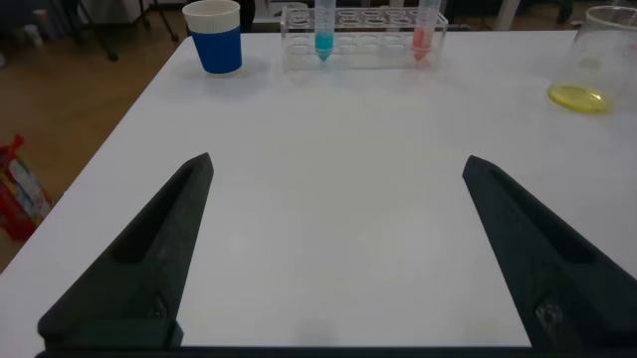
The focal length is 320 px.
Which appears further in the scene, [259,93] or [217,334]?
[259,93]

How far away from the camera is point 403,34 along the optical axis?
583 millimetres

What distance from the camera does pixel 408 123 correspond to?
0.395 m

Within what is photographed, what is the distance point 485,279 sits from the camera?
0.245m

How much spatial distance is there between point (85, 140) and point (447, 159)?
176.1cm

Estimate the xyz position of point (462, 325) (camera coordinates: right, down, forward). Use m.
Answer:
(0.103, 0.103, 0.221)

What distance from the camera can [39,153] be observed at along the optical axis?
1483 millimetres

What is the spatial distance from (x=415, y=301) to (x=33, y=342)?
0.263 m

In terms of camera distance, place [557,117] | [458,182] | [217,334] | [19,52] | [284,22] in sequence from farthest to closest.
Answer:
[19,52], [284,22], [557,117], [458,182], [217,334]

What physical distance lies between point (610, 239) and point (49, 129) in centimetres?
212.4

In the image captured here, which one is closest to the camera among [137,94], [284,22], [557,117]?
[557,117]

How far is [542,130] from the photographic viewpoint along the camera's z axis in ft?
1.258

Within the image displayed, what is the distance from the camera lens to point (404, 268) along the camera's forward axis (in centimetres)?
25.2

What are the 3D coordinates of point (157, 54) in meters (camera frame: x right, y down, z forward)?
(-1.128, -0.899, 2.317)

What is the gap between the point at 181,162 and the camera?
34.4 cm

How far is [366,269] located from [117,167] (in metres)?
0.275

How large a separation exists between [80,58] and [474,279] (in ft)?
9.416

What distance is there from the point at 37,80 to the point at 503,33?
101.73 inches

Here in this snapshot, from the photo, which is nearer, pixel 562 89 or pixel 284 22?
pixel 562 89

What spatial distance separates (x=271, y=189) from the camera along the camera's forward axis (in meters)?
0.315

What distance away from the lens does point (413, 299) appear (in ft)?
0.767

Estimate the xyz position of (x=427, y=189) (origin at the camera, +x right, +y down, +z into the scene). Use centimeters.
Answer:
(11.2, 1.1, 31.4)

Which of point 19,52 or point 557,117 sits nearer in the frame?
point 557,117
